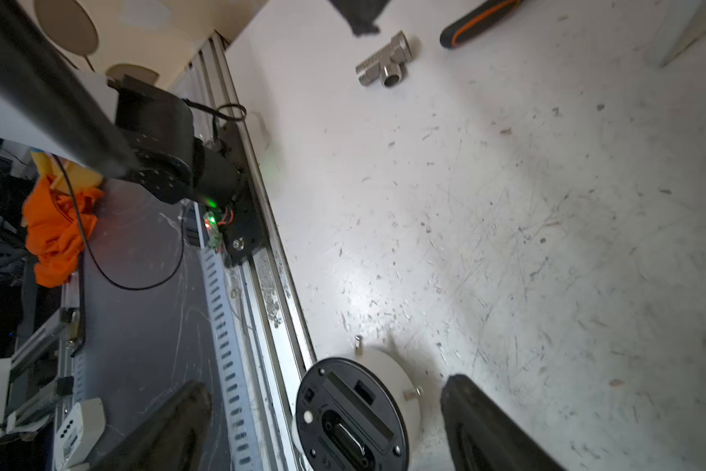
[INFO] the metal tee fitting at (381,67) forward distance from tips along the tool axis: 24.9 cm
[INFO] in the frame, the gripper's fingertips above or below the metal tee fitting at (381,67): below
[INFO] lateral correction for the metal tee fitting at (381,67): right: 5.6 cm
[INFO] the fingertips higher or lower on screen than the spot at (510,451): higher
